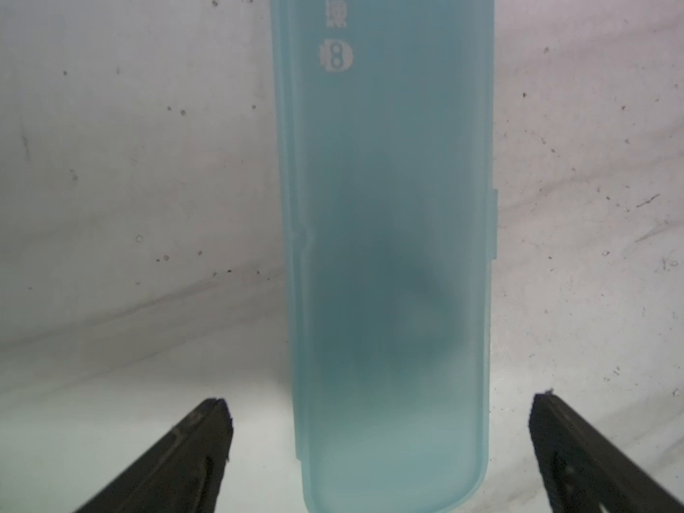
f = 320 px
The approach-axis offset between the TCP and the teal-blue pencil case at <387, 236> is 1.9 inches.
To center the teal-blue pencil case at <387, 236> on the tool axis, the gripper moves 0.3 inches right and 1.1 inches up.
